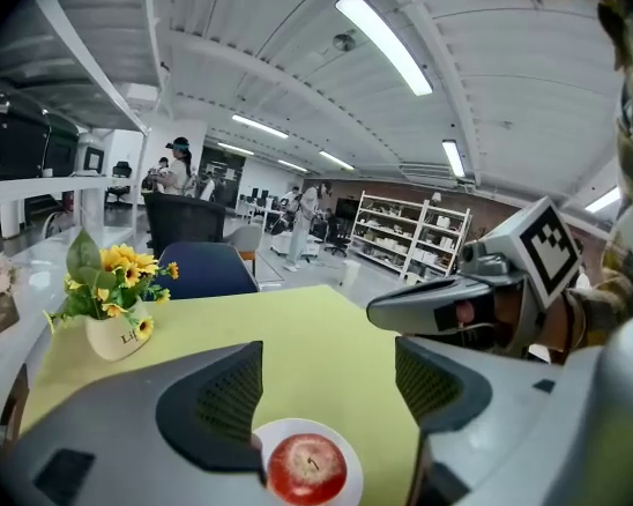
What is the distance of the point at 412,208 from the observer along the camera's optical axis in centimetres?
404.1

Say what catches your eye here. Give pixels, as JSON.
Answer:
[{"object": "apple", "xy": [307, 469]}]

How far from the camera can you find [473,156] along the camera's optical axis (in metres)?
2.056

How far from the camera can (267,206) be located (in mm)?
4586

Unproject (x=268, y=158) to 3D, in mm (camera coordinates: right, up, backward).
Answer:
(-1493, 2879, -4930)

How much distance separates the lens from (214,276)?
0.639m

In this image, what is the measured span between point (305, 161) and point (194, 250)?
18.442 ft

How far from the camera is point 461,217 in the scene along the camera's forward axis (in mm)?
3153

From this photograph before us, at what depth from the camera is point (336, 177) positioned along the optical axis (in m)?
5.359

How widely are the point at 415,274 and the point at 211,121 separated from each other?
22.018 feet

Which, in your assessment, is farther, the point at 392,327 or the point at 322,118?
the point at 322,118

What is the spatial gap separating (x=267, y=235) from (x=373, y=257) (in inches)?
119.27

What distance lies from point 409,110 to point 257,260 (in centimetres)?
342.4

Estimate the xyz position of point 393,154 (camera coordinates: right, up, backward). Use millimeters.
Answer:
(1776, 2354, -3573)

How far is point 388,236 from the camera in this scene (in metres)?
4.532

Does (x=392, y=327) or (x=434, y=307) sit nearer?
(x=434, y=307)

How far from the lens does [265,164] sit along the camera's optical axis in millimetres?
4959

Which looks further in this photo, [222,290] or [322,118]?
[322,118]
